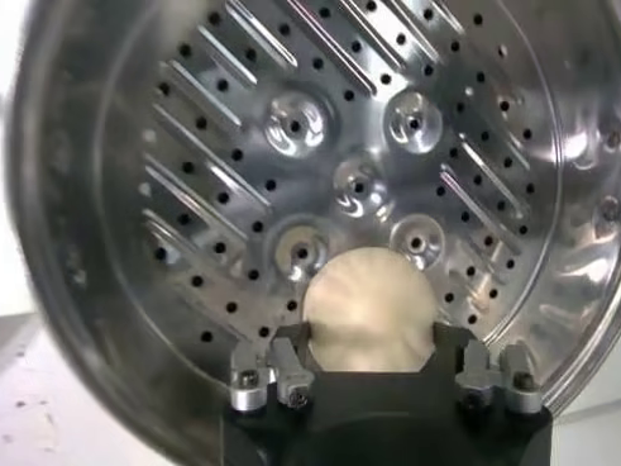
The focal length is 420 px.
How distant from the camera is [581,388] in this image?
0.668 ft

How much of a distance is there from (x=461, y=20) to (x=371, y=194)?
0.117 meters

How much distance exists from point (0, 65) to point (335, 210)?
290 millimetres

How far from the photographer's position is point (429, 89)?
24.2 cm

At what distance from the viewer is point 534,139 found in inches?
10.12

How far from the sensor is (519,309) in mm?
269

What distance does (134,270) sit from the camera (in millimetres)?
223

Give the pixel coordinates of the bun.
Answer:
(367, 326)

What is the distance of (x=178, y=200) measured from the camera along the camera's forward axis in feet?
0.752

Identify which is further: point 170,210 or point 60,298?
point 170,210

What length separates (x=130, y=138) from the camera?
217 millimetres

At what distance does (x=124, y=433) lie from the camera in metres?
0.393

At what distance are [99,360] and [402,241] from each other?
0.555 ft

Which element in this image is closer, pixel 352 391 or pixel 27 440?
pixel 352 391

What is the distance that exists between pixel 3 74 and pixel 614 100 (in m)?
0.422

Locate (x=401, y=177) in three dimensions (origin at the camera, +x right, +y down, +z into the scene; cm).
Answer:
(5.5, -3.3, 24.7)

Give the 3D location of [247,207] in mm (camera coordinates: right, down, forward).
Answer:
(-35, -14, 236)

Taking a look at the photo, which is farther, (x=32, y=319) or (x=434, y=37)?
(x=32, y=319)
